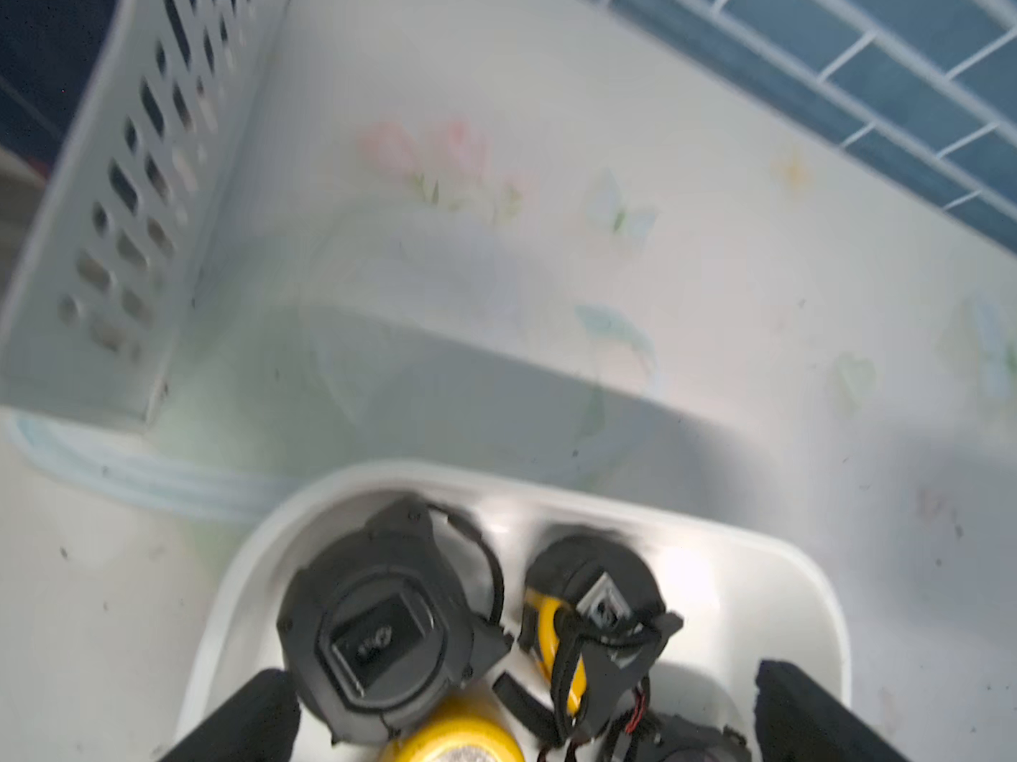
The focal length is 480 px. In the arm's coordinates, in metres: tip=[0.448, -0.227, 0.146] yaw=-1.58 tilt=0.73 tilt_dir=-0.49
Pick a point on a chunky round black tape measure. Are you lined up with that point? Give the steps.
Chunky round black tape measure: at (389, 633)
Where the gripper would land, going straight down: (431, 588)
Gap right in the picture ≈ -0.014 m
Gap up in the picture ≈ -0.014 m
Picture right, in the arm's axes = (cos(yaw), sin(yaw)) = (cos(-1.58), sin(-1.58)) = (-0.009, -1.000)
Picture up, in the arm's axes = (-sin(yaw), cos(yaw)) = (1.000, -0.009)
Move = gap right * picture right + gap up * picture up = -0.014 * (-0.009, -1.000) + (-0.014) * (1.000, -0.009) = (-0.014, 0.014) m
Goal = tip + move = (0.448, -0.227) + (-0.014, 0.014) = (0.434, -0.213) m
Length of the move = sqrt((-0.014)^2 + 0.014^2) = 0.01980 m
Lined up (within 0.02 m)? 0.01980 < 0.02, so yes
